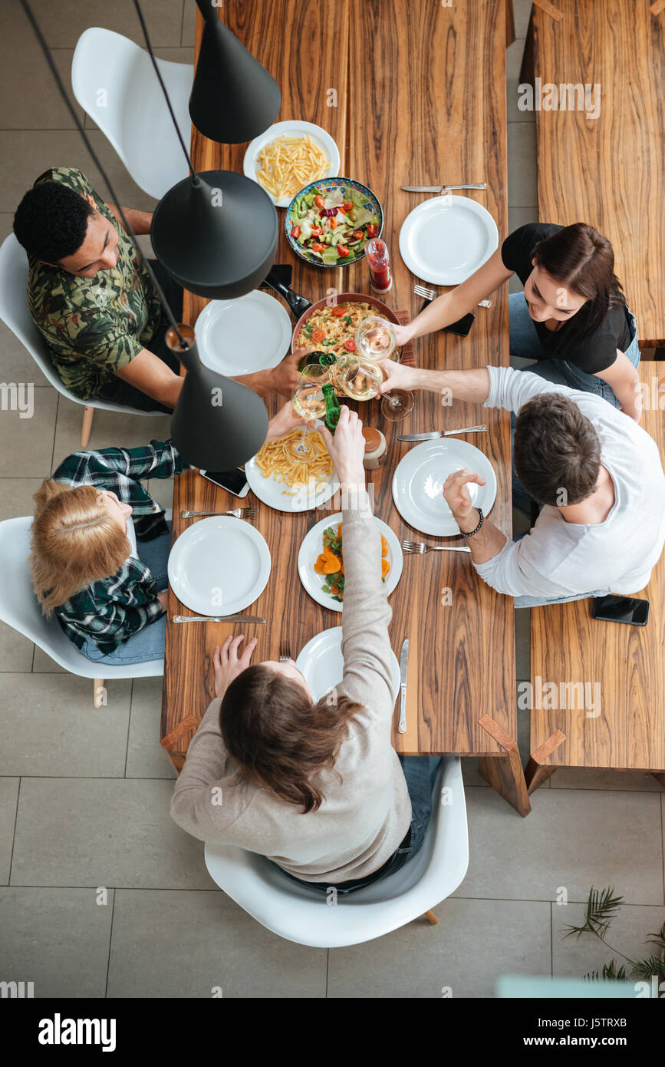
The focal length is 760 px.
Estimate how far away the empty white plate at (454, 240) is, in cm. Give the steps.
Edge pixels: (398, 240), (499, 240)
Real span parallel to the image plane ≈ 28.6 cm
Span in pixels = 499 − 398 = 101 px
Depth = focal length × real span / span in pixels = 760 × 28.6 / 101 = 215.2 cm
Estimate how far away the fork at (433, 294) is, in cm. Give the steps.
Edge pixels: (413, 290), (490, 306)
Real span parallel to the image plane ≈ 22.1 cm
Span in pixels = √((490 − 413)² + (306 − 290)²) = 79 px
Depth = focal length × real span / span in pixels = 760 × 22.1 / 79 = 212.6 cm
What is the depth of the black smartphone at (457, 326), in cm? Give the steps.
Edge pixels: (443, 331), (474, 313)
Real span parallel to the image plane ≈ 9.8 cm
Span in pixels = √((474 − 443)² + (331 − 313)²) = 36 px
Depth = focal length × real span / span in pixels = 760 × 9.8 / 36 = 206.9 cm
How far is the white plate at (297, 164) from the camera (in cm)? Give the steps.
Edge pixels: (253, 180), (328, 133)
Real span parallel to the image plane ≈ 26.2 cm
Span in pixels = √((328 − 253)² + (180 − 133)²) = 89 px
Depth = focal length × real span / span in pixels = 760 × 26.2 / 89 = 223.7 cm
